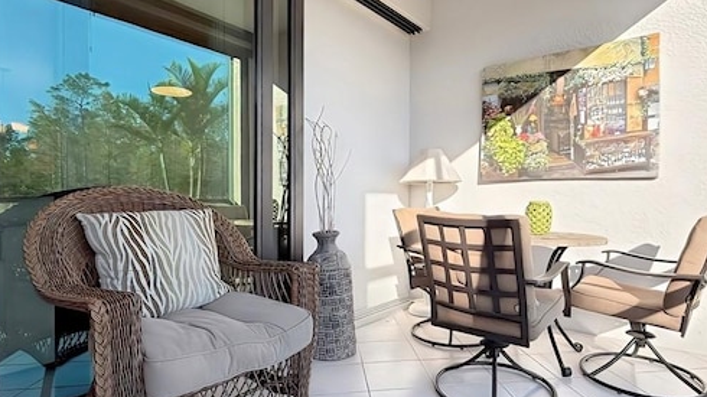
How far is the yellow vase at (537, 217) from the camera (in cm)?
276.0
